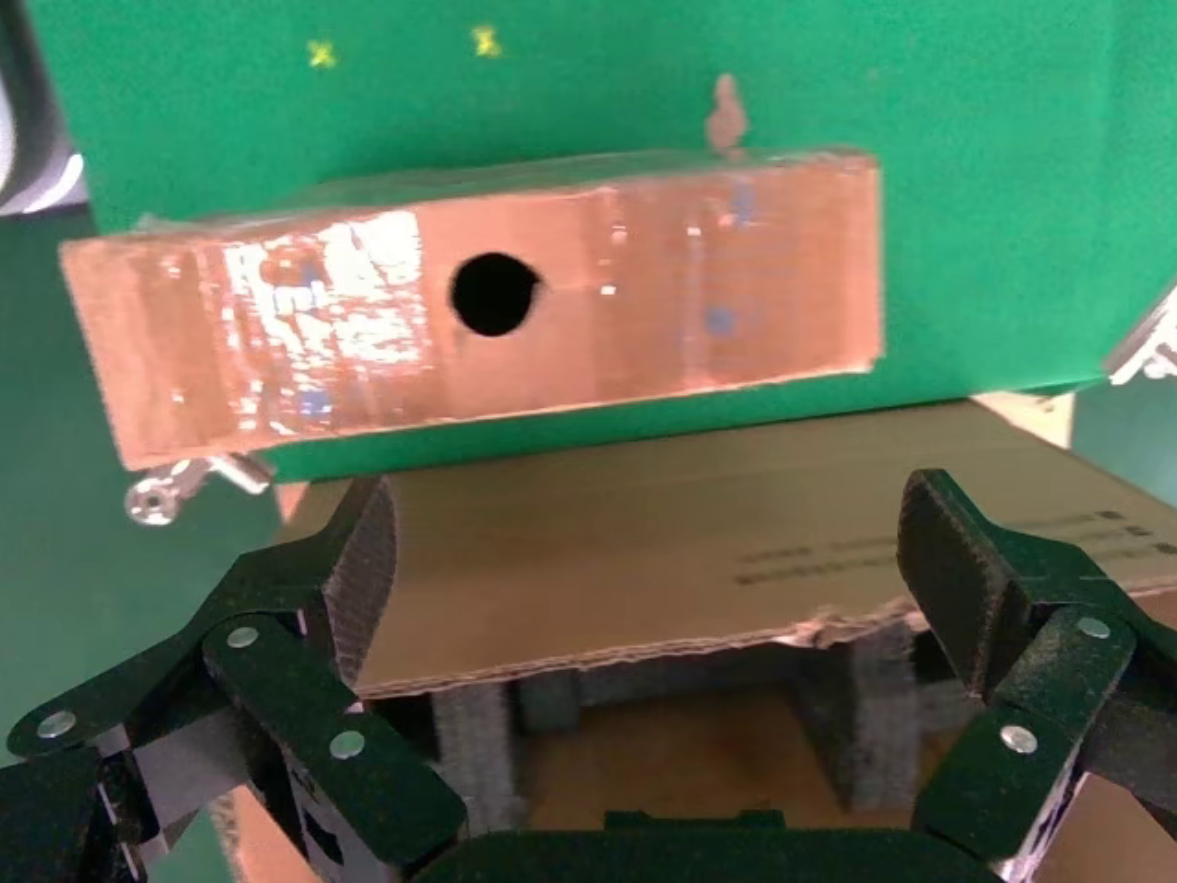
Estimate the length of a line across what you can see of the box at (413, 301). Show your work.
Physical span: about 17.0 cm
Edge pixels: (88, 345), (877, 240)
Span in the image = sqrt((877 - 88)^2 + (345 - 240)^2) = 796 px
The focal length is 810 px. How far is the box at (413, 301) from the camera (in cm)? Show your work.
Distance from the camera = focal length * physical span / span in the image = 810 * 17.0 / 796 = 17.3 cm
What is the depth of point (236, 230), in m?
0.17
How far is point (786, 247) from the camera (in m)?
0.17
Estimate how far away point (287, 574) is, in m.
0.12
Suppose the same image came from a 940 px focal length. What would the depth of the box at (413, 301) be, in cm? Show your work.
Distance from the camera = focal length * physical span / span in the image = 940 * 17.0 / 796 = 20.1 cm
